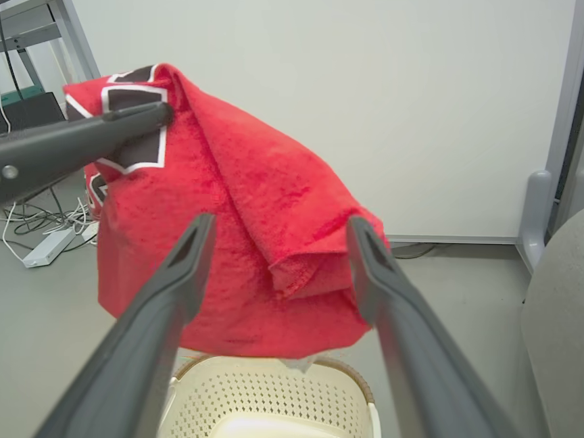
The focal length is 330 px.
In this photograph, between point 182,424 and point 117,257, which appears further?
point 182,424

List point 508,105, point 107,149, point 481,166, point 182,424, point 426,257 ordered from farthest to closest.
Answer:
point 426,257
point 481,166
point 508,105
point 182,424
point 107,149

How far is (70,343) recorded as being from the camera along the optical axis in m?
0.782

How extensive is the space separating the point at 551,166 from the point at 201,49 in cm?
74.8

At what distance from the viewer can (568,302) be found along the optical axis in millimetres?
362

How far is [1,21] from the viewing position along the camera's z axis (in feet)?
2.740

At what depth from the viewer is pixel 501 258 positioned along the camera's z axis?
0.798 metres

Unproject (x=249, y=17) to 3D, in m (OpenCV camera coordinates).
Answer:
(-0.082, -0.392, 0.617)

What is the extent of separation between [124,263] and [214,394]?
48.2 centimetres

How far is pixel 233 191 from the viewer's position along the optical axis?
0.134 metres

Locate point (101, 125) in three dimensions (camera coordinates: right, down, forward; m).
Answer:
(-0.075, -0.037, 0.125)

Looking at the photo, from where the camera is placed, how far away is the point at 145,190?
0.438ft

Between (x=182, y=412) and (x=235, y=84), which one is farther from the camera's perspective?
(x=235, y=84)

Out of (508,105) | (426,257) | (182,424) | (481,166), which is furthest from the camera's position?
(426,257)

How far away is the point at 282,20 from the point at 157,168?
593mm

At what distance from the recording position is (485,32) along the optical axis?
21.28 inches

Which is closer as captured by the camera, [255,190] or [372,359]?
[255,190]

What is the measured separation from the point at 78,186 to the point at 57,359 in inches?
47.57

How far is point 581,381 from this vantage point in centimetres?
32.1

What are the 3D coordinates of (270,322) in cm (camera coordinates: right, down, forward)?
(-1.0, 4.8, 15.4)

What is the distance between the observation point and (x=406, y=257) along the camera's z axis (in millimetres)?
856

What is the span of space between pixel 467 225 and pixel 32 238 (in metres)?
1.544
